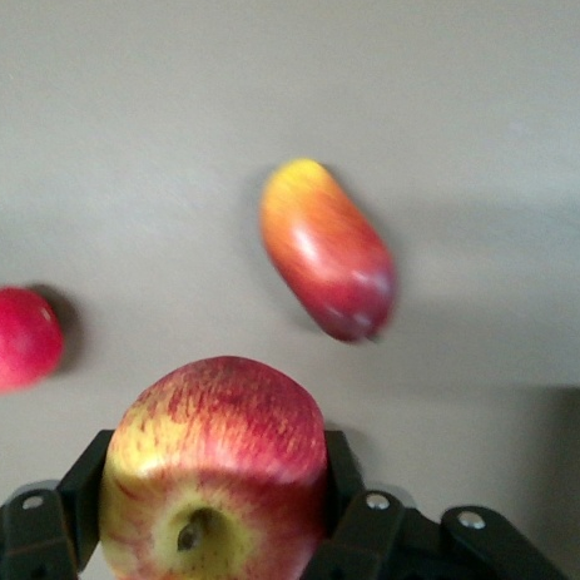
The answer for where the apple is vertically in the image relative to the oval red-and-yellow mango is down.
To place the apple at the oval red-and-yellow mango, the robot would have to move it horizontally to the right in the image.
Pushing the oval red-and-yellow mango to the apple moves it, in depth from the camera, closer
